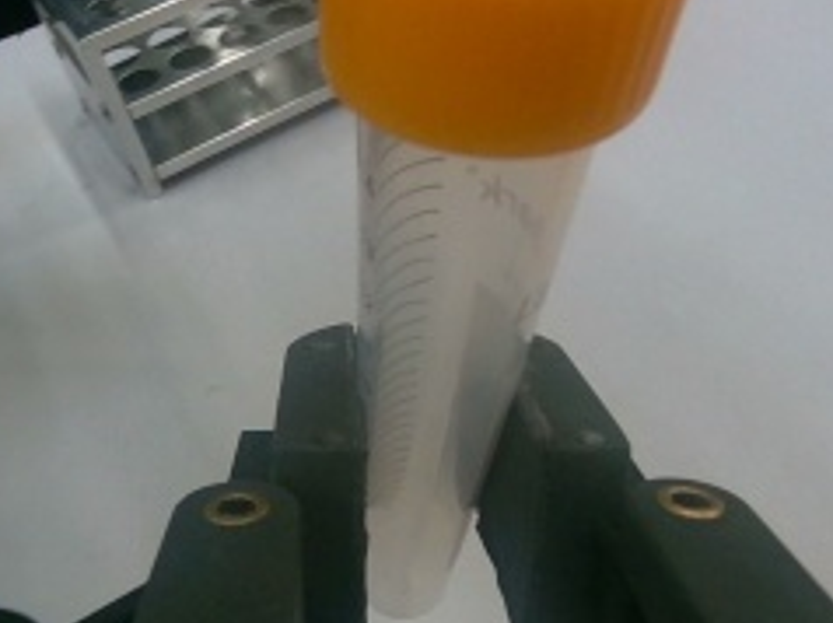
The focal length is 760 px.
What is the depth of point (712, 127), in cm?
30.2
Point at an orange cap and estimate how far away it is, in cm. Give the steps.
Pixel: (495, 68)
Opposite edges: (327, 68), (659, 68)
Size in the image = 659 - 327 = 332 px
Actual size: about 2.2 cm
Depth = focal length * actual size / size in the image = 760 * 2.2 / 332 = 5.0 cm
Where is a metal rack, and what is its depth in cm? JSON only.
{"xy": [187, 50], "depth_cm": 31.1}
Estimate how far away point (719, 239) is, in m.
0.26
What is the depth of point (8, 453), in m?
0.26
